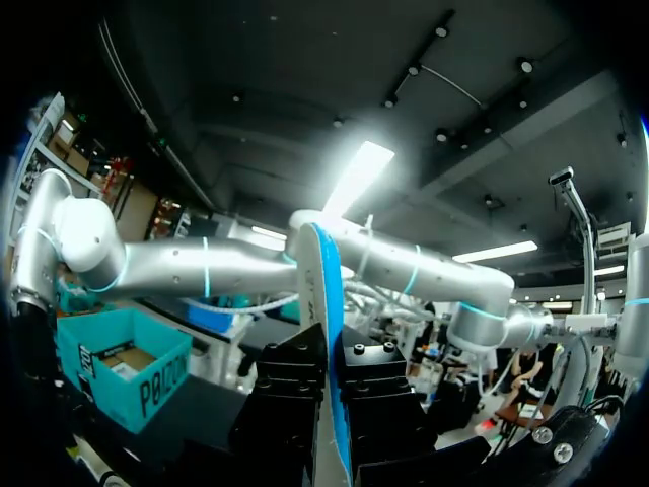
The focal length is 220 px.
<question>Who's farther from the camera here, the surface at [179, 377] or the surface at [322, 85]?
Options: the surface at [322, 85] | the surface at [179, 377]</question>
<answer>the surface at [322, 85]</answer>
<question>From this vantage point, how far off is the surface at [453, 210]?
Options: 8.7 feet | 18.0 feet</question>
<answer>8.7 feet</answer>
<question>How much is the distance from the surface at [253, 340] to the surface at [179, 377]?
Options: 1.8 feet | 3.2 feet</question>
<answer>3.2 feet</answer>
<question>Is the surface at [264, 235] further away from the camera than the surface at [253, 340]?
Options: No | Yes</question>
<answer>Yes</answer>
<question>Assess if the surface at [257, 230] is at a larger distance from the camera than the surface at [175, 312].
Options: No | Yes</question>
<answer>Yes</answer>
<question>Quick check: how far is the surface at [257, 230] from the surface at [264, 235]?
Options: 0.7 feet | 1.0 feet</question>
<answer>0.7 feet</answer>
